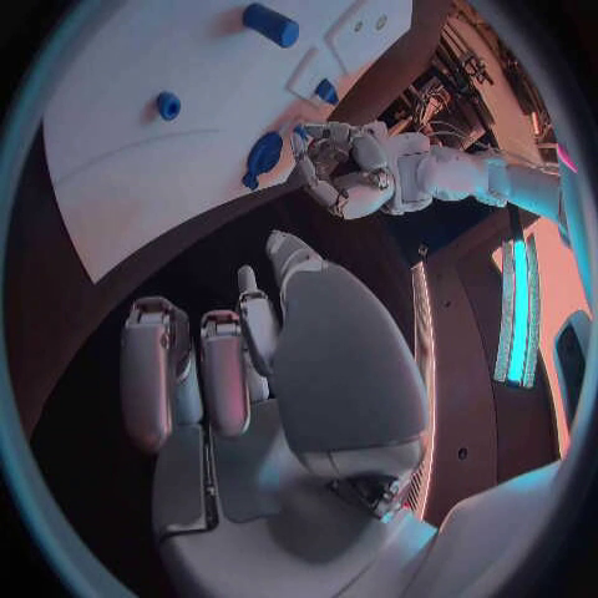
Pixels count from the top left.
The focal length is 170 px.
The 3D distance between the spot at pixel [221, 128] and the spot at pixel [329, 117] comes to 10 inches.
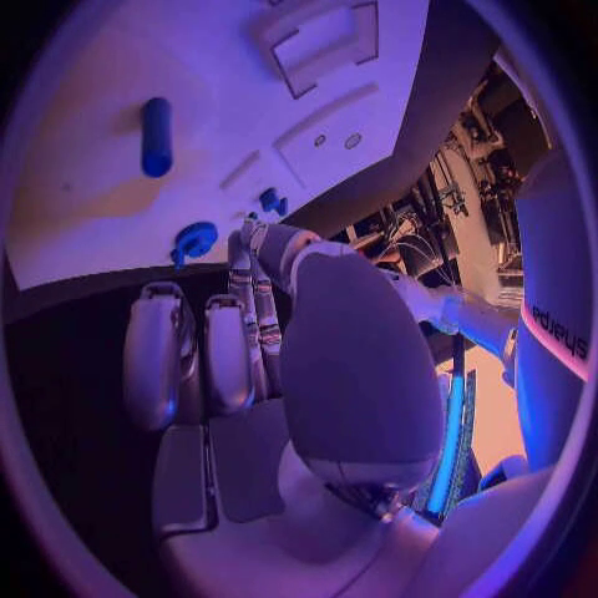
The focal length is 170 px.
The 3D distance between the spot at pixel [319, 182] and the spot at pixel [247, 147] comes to 6 inches.
